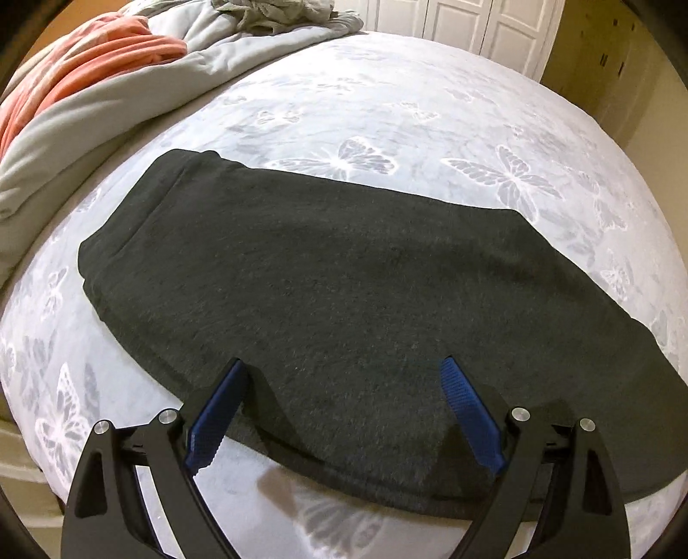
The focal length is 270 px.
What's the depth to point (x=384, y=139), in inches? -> approximately 9.9 in
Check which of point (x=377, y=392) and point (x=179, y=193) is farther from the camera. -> point (x=179, y=193)
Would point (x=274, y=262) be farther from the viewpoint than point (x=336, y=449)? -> yes
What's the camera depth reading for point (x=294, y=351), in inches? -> approximately 4.8 in
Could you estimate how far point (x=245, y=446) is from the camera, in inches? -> approximately 4.5 in
